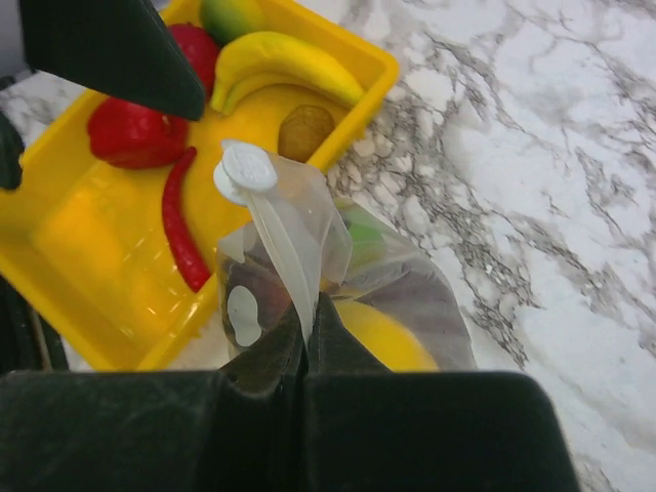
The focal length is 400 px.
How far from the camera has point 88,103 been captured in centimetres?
39.5

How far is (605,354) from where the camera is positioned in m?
0.339

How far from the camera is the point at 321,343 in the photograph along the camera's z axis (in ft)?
0.308

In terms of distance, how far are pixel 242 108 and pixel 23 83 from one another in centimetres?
29.3

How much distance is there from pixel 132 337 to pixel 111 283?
6.2cm

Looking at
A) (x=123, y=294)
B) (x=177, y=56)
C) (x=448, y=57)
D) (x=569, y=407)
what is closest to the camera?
(x=177, y=56)

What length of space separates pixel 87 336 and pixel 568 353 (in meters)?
0.409

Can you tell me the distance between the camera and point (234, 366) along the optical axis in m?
0.080

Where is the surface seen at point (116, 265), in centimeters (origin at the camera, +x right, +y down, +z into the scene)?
(-21.8, 1.8, 40.7)

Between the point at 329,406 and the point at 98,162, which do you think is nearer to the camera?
the point at 329,406

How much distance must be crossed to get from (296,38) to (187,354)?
1.034 feet

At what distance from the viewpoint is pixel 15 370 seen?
0.392 metres

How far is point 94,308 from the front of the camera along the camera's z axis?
1.280 ft

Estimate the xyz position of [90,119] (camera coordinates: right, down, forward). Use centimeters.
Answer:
(-24.0, -12.9, 39.8)

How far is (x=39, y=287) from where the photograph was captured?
0.353 m

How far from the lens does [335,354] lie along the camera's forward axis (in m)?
0.087

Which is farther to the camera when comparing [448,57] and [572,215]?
[448,57]

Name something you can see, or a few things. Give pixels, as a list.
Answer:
- pale whitish-clear zipper strip [279, 246]
